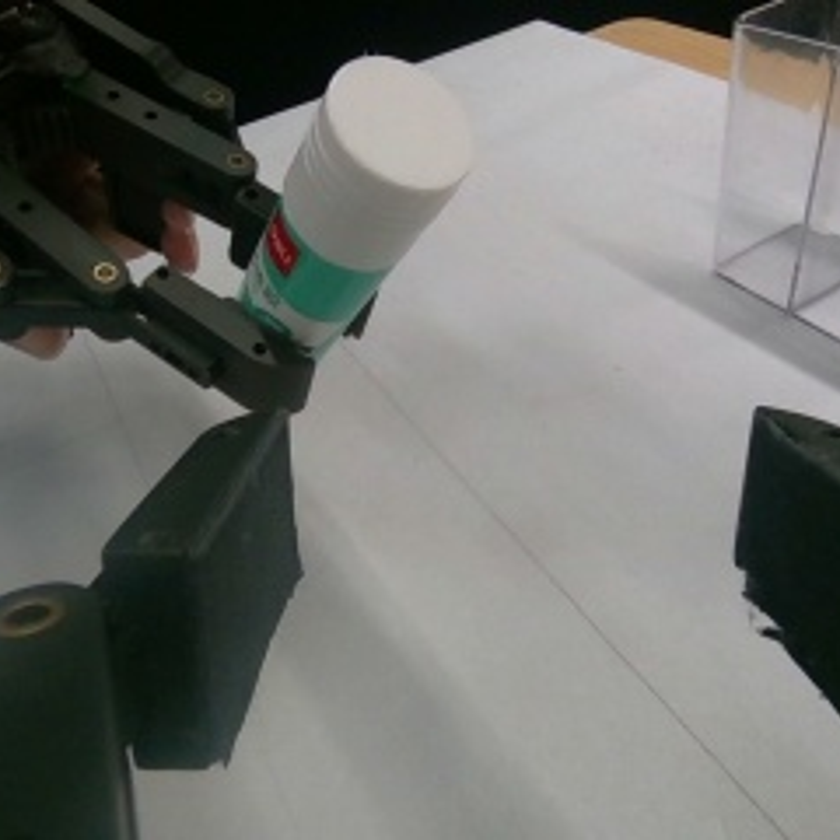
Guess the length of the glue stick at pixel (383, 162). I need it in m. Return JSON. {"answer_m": 0.059}
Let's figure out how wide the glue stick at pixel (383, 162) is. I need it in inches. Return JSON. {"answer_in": 1.0}
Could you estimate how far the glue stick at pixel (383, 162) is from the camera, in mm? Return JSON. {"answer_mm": 127}
